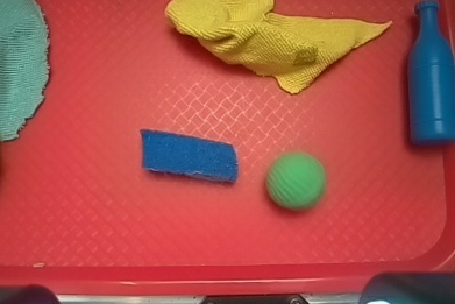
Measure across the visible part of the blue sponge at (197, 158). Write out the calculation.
True size ~ 7.2 cm
Endpoints: (142, 149), (238, 165)
Apparent size = sqrt((238 - 142)**2 + (165 - 149)**2) = 97 px
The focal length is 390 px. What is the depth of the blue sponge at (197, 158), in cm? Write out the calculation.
Depth = focal length * true size / apparent size = 390 * 7.2 / 97 = 28.9 cm
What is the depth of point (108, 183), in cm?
29.5
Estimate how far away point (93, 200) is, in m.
0.294
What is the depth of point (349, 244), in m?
0.288
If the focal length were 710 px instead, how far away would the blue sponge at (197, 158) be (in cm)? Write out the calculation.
Depth = focal length * true size / apparent size = 710 * 7.2 / 97 = 52.7 cm
